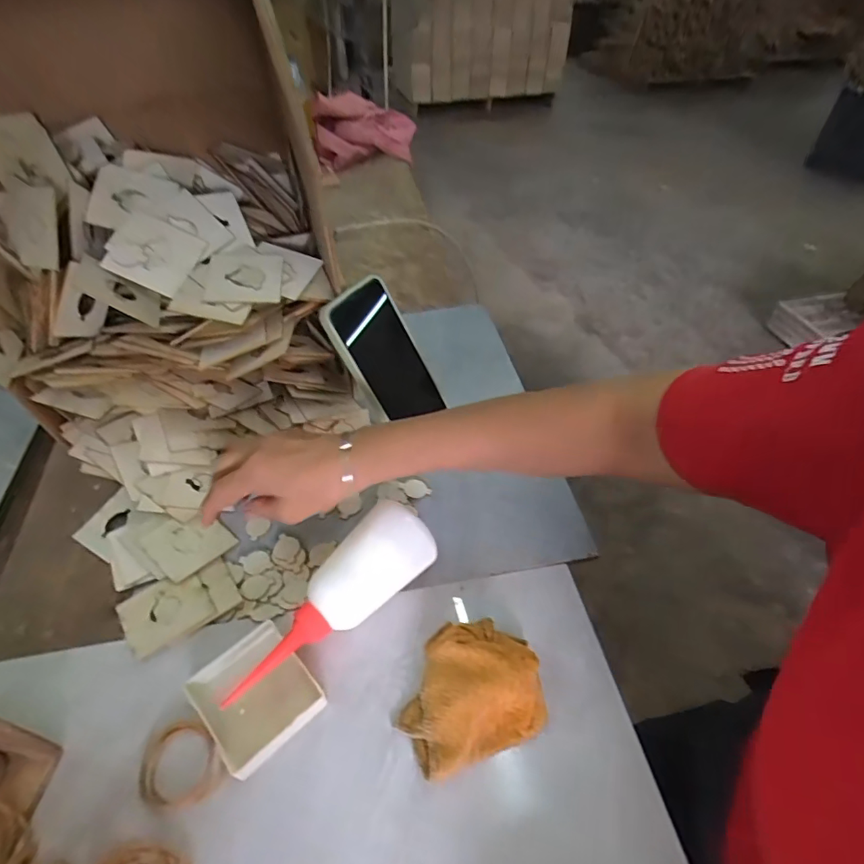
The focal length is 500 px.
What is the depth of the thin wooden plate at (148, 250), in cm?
43.2
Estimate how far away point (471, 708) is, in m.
0.331
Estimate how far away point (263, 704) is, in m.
0.349
